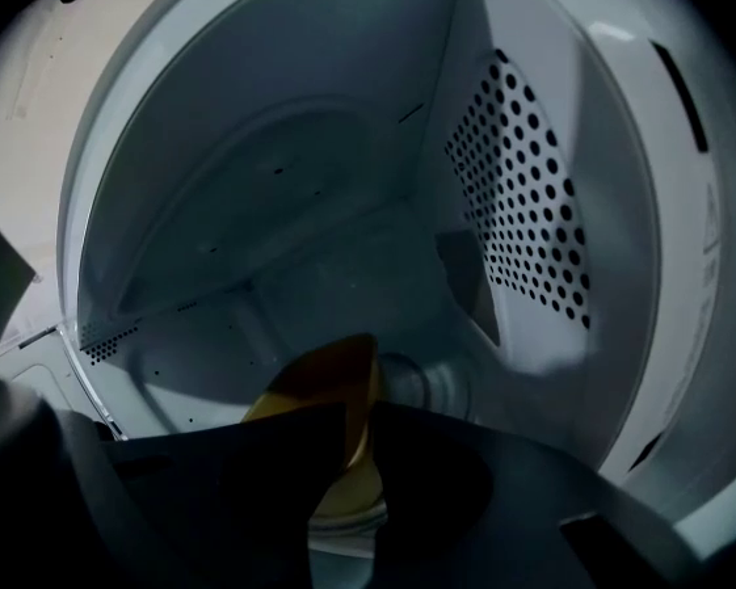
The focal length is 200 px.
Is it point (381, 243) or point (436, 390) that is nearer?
point (436, 390)

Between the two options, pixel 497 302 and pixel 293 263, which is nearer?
pixel 497 302

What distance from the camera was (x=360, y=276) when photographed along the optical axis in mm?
272

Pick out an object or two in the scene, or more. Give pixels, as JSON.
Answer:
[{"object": "yellow-orange container", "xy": [332, 386]}]

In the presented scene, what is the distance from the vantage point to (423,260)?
0.25 m

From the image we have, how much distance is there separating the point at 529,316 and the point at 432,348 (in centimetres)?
16.1

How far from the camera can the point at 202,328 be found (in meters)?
0.21

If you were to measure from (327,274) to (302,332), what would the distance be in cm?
10.8

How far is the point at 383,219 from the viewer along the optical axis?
9.36 inches

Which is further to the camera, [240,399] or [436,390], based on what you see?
[240,399]

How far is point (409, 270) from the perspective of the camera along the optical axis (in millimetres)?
257

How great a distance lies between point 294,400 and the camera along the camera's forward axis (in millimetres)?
168

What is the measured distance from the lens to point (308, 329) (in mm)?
307

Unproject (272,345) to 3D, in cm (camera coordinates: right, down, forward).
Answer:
(-16.4, 8.7, 31.0)

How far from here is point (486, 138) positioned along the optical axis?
0.147 ft

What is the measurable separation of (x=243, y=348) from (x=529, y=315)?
331 millimetres

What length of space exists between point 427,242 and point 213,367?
314 millimetres

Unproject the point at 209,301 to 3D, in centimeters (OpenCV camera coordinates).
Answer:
(-21.8, 0.7, 22.6)
